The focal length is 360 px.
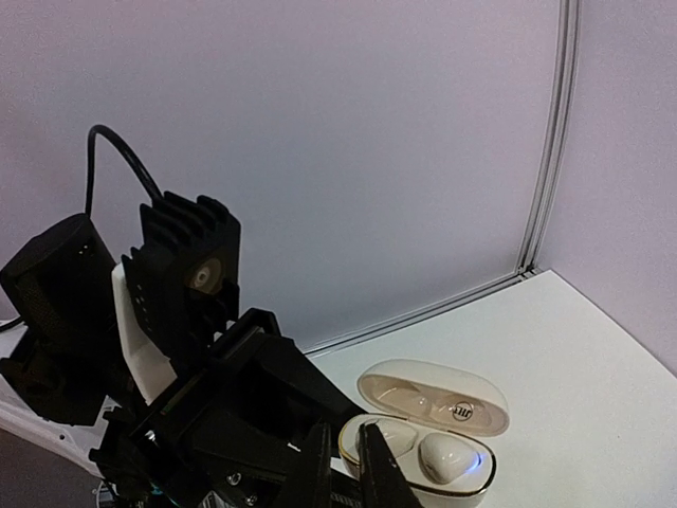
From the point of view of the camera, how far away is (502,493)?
338 mm

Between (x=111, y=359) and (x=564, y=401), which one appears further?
(x=564, y=401)

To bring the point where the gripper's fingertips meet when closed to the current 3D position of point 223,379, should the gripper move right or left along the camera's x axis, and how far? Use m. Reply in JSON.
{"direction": "left", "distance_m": 0.049}

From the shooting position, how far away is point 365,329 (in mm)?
629

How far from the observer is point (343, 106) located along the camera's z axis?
0.43 meters

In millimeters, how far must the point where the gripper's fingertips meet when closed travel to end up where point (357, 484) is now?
32

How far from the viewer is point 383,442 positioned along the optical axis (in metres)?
0.08

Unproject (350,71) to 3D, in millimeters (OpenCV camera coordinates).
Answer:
(13, -224, 408)

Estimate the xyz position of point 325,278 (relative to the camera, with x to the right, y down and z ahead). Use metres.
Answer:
(-0.024, 0.040, 0.563)

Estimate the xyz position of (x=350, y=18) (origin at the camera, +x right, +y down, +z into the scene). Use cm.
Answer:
(1.2, -28.1, 37.0)

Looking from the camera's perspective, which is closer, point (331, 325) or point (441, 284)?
point (331, 325)

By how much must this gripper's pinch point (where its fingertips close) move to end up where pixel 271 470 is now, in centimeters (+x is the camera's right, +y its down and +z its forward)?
(-2.5, 2.2, 1.4)

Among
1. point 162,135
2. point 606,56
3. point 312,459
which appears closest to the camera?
point 312,459

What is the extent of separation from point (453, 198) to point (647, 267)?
379 millimetres

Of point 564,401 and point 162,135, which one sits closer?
point 162,135

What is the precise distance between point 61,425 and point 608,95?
867 millimetres

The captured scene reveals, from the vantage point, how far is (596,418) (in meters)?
0.40

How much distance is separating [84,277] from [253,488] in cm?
12.8

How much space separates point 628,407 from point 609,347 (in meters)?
0.13

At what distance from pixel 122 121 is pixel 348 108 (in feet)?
0.91

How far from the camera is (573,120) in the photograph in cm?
54.3

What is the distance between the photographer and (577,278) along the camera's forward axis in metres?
0.63

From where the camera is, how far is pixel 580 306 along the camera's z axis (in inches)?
23.42

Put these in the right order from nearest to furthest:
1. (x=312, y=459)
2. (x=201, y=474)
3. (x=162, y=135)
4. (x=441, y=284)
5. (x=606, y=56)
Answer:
(x=312, y=459)
(x=201, y=474)
(x=162, y=135)
(x=606, y=56)
(x=441, y=284)

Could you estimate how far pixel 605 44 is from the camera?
1.379ft

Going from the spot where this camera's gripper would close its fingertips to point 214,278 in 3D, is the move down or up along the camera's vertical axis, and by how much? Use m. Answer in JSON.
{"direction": "up", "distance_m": 0.044}

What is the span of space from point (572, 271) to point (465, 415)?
2.262 ft
